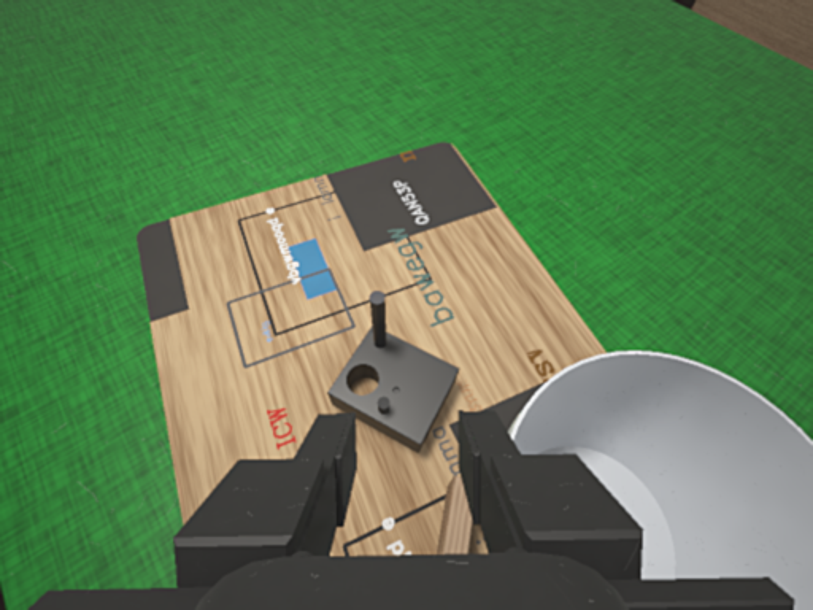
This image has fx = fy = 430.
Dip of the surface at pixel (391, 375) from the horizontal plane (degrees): 0°
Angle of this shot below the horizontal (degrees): 59°
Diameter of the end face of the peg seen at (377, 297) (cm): 1 cm
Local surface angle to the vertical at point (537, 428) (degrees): 15°
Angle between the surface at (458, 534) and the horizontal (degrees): 0°
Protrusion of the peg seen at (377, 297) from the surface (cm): 7 cm
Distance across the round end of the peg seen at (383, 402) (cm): 1 cm
